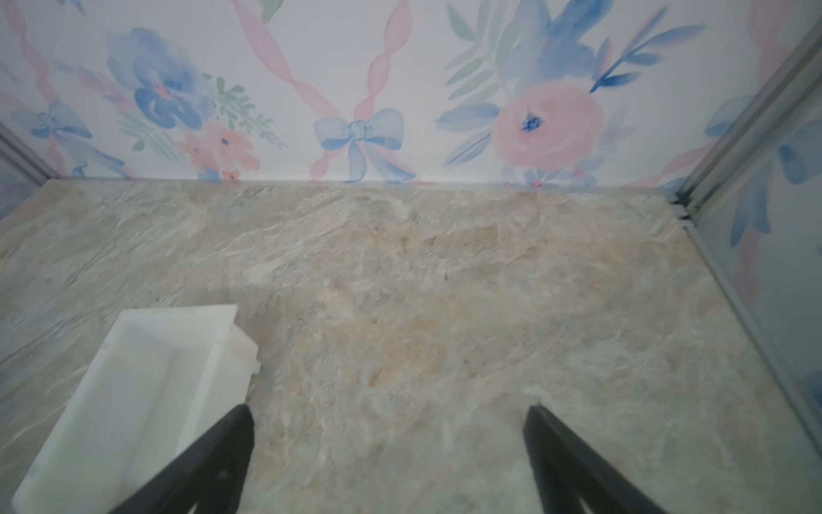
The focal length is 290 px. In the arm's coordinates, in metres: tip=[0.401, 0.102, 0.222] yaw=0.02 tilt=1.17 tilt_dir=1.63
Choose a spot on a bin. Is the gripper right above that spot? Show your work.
Bin: at (133, 378)
Where the gripper would land: (419, 482)
Error right in the image ≈ -0.279 m
Error up in the image ≈ 0.074 m
Image right, in the arm's axes = (cos(yaw), sin(yaw)) = (cos(0.02), sin(0.02)) = (1.000, 0.020)
Image up, in the arm's axes = (-sin(yaw), cos(yaw)) = (-0.020, 1.000)
Move = error right · image right + error up · image up = -0.279 · (1.000, 0.020) + 0.074 · (-0.020, 1.000) = (-0.280, 0.068) m
Goal = tip + move = (0.401, 0.102) + (-0.280, 0.068) = (0.121, 0.170) m
Distance to move = √((-0.280)² + 0.068²) = 0.288 m
Lined up (within 0.02 m)? 0.288 ≥ 0.02, so no
